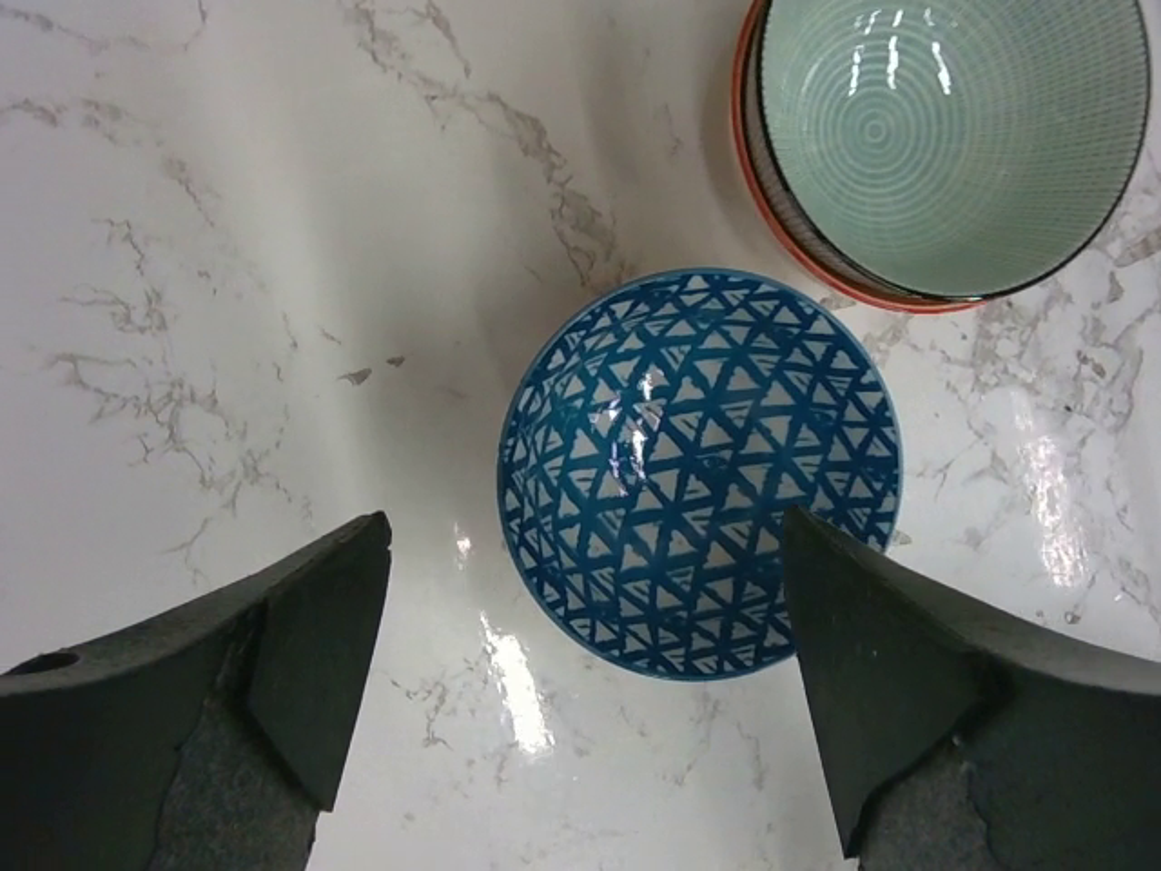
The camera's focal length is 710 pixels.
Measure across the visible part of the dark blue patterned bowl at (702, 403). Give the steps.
Actual size: about 11.6 cm
Edges: (559, 623), (830, 315)
Apparent size = sqrt((830 - 559)^2 + (623 - 315)^2) = 410 px
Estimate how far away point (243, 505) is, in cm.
24.4
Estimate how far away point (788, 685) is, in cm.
26.9
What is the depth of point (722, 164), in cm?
25.2
